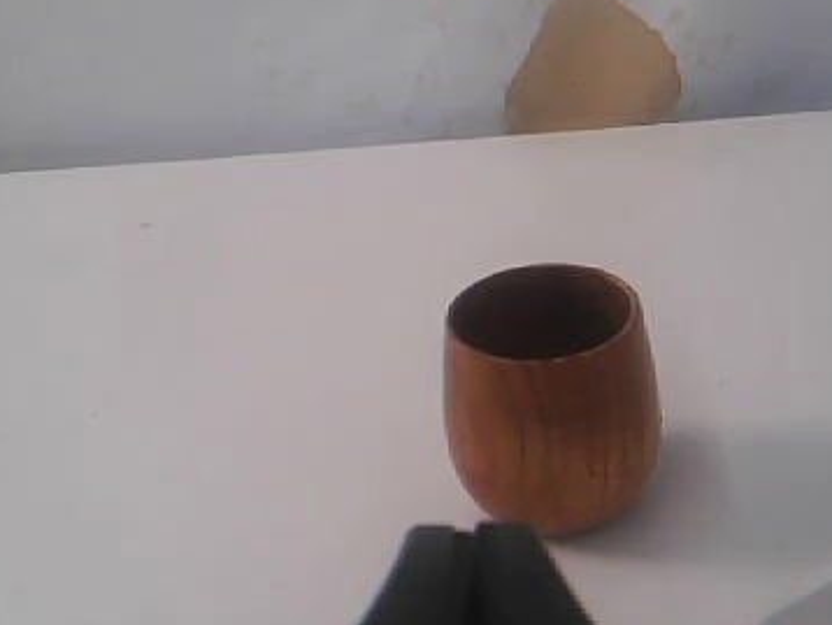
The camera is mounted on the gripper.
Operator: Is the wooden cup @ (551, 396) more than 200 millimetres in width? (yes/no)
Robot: no
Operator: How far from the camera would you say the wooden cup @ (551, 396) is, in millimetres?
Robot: From the viewpoint of this photo, the wooden cup @ (551, 396) is 359 millimetres away.
